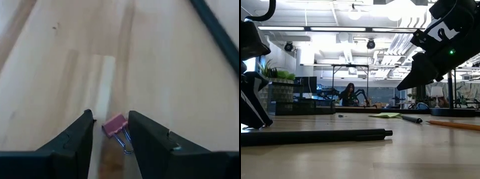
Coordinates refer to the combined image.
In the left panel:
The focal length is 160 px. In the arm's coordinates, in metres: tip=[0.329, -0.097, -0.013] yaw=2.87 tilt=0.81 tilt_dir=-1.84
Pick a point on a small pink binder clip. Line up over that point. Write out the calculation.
Small pink binder clip: pixel (114, 125)
Going straight down, the gripper lands at: (113, 119)
Offset right in the image ~ 0.000 m
Offset up in the image ~ -0.005 m
Image right, in the arm's axes = (cos(yaw), sin(yaw)) = (cos(2.87), sin(2.87)) = (-0.963, 0.268)
Image up, in the arm's axes = (-sin(yaw), cos(yaw)) = (-0.268, -0.963)
Move = offset right * image right + offset up * image up = 0.000 * (-0.963, 0.268) + (-0.005) * (-0.268, -0.963) = (0.001, 0.005) m
Target = tip + move = (0.329, -0.097) + (0.001, 0.005) = (0.330, -0.092) m
Length of the move = sqrt(0.001**2 + 0.005**2) = 0.005 m
Lined up already (within 0.02 m)? 0.005 < 0.02, so yes
